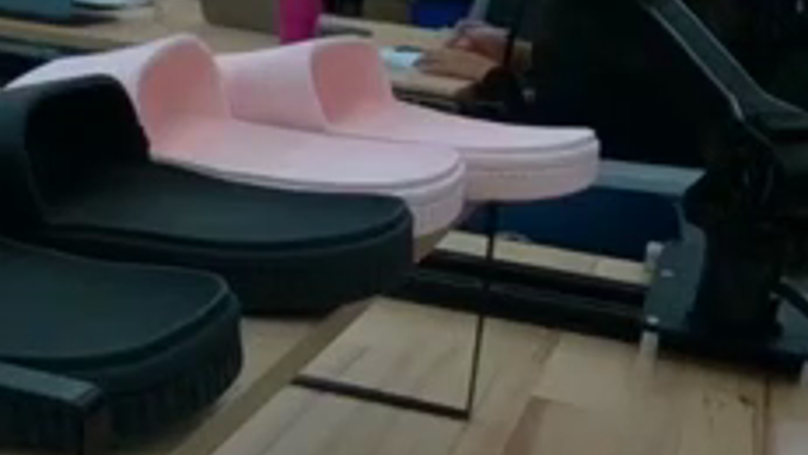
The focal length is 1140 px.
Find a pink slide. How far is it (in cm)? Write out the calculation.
Location: (306, 85)
Opposite edges: (237, 56), (589, 182)
Span in pixels = sqrt((589 - 237)**2 + (182 - 56)**2) = 374 px
Actual span ~ 18.4 cm
Depth = focal length * actual span / span in pixels = 1140 * 18.4 / 374 = 56.1 cm
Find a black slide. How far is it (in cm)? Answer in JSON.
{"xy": [57, 187], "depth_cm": 39.4}
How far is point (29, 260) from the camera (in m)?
0.33
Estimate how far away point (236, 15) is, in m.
2.44
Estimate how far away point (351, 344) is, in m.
0.76
